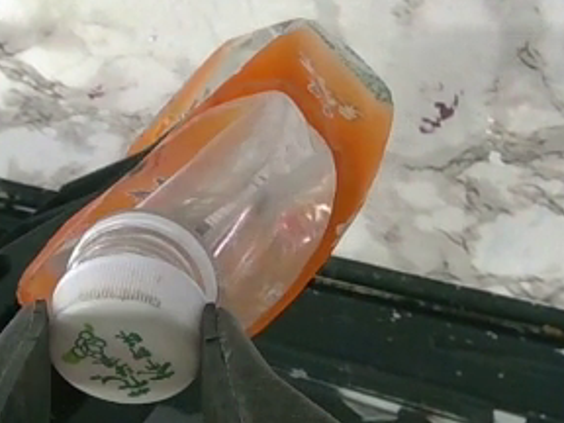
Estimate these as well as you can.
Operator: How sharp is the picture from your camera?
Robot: Slightly blurry
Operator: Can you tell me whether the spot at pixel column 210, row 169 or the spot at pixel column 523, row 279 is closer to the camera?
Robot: The spot at pixel column 210, row 169
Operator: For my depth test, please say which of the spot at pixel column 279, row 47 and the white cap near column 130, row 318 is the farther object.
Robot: The spot at pixel column 279, row 47
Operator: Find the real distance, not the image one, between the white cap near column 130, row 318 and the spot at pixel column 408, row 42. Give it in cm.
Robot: 30 centimetres
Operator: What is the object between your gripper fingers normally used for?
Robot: It is normally used for holding a drink or other liquid.
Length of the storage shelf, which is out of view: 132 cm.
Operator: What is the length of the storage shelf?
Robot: The storage shelf is 132 cm long.
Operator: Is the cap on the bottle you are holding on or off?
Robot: On the bottle
